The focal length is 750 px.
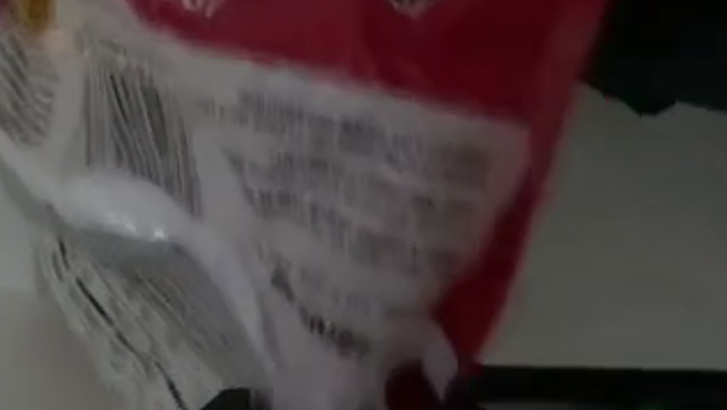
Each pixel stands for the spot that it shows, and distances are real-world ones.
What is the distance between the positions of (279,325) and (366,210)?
2.1cm

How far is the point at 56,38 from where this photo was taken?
0.113 meters

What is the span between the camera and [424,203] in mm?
89

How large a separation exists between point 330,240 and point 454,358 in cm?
2.2

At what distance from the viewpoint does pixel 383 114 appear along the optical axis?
0.286 feet

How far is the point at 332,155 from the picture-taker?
0.295 ft

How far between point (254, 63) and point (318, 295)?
3.0 centimetres

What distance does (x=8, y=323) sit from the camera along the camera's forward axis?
0.681ft

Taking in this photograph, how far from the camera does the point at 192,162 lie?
0.329 ft

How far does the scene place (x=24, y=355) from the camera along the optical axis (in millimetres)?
215

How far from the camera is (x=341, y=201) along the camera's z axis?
9.1cm

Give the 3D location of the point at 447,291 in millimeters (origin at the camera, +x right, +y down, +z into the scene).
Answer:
(10, 11, 92)

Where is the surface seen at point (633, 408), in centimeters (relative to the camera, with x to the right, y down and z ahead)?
(11.3, 8.6, 32.0)

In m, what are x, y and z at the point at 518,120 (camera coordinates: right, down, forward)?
(0.016, -0.009, 0.085)

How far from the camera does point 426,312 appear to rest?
9.3 centimetres

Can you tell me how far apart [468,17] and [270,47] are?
0.023 meters
